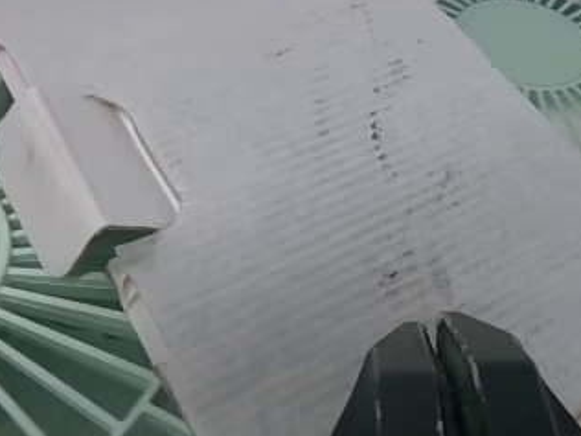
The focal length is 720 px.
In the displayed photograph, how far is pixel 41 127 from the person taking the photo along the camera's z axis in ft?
0.380

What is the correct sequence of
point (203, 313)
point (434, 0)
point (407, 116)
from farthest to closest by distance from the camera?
point (434, 0) → point (407, 116) → point (203, 313)

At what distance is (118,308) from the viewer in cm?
11.5

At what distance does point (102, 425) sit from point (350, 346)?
37 millimetres

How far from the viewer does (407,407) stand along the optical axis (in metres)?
0.070

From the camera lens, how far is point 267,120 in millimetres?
125

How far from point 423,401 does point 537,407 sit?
11 millimetres

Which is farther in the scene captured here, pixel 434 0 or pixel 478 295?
pixel 434 0

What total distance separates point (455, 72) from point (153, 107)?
55 millimetres

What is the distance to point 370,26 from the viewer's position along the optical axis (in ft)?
0.461

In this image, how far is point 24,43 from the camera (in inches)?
5.17

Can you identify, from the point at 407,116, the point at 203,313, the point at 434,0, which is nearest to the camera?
the point at 203,313

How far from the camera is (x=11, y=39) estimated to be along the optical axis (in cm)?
13.2

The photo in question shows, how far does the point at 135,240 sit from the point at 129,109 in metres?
0.026

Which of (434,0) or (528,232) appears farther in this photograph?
(434,0)

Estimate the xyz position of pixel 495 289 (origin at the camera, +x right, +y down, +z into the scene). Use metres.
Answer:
(0.031, 0.011, 0.106)

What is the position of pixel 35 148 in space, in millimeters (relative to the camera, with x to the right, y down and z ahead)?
(-38, -10, 116)

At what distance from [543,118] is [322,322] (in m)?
0.059

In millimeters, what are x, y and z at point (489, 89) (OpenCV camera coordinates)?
(37, -24, 132)

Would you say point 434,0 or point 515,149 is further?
point 434,0

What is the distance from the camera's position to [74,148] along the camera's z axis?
0.113 m

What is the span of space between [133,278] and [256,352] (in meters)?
0.021

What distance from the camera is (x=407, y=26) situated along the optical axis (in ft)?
0.464
